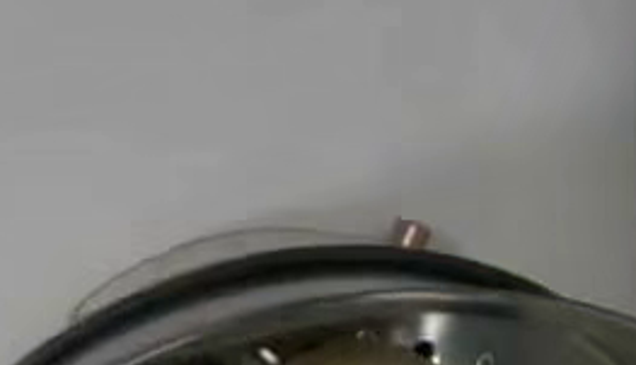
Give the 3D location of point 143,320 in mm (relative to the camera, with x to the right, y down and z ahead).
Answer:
(-40, 32, 181)

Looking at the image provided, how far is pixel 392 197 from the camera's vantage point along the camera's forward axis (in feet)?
1.258

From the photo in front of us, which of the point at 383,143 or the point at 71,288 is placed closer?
the point at 71,288

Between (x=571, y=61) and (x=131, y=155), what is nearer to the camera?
(x=131, y=155)

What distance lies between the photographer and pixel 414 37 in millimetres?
388

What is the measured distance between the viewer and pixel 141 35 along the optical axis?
0.360m

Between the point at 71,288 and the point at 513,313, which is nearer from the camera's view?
the point at 513,313

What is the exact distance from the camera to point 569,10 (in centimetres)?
40.5

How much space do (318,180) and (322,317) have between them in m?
0.213

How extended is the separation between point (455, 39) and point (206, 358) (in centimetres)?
23.0

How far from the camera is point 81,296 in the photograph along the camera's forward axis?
1.164 feet

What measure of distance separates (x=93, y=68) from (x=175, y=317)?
0.676 ft

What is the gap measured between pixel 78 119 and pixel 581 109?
0.244 metres

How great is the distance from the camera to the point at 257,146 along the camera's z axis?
371 millimetres

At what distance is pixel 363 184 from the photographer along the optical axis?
1.249 ft

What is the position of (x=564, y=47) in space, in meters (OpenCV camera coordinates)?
(0.123, -0.067, 0.404)

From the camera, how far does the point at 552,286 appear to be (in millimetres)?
400

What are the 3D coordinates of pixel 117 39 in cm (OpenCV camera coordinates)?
(-8.8, -6.1, 35.8)

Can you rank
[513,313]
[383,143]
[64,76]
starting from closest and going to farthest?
[513,313] → [64,76] → [383,143]

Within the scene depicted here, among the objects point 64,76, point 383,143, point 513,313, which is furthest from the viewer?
point 383,143

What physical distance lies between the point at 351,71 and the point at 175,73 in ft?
0.267

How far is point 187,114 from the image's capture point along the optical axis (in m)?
0.365

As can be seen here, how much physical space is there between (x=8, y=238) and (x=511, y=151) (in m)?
0.240
